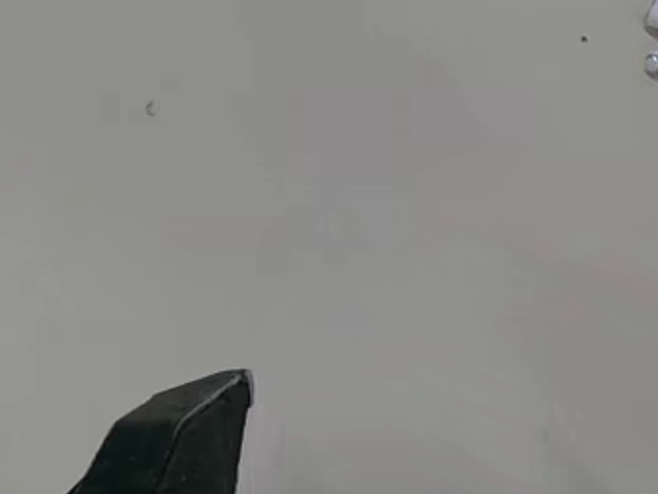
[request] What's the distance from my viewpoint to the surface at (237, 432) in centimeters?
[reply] 9.7
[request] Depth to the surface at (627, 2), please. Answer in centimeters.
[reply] 23.8
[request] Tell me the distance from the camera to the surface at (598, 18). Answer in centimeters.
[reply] 23.7
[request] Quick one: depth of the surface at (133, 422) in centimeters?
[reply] 7.7
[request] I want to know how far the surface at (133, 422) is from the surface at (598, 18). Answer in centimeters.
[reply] 21.0
